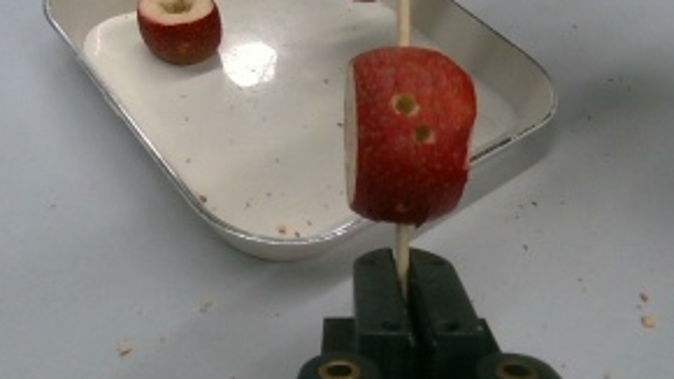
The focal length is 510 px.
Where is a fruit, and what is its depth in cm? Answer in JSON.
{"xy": [180, 24], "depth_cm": 17.2}
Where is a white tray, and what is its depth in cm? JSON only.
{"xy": [235, 117], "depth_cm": 17.7}
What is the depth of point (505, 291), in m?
0.158
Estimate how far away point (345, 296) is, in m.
0.147
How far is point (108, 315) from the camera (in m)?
0.132
